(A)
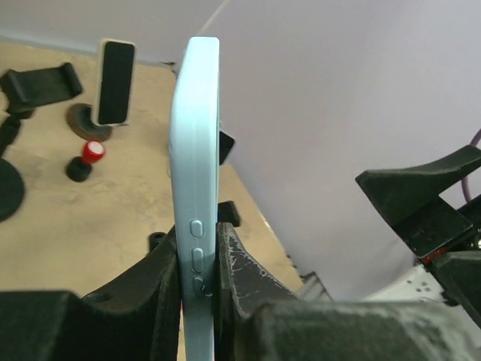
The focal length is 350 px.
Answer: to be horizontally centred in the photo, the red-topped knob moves right.
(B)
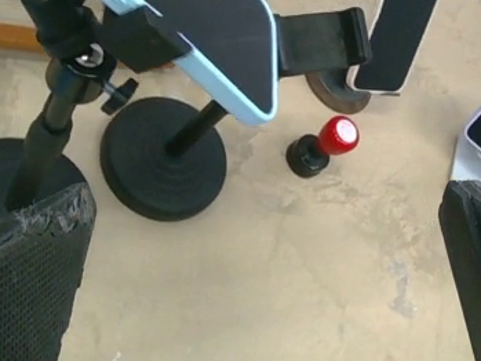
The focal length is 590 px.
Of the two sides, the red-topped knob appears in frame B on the right.
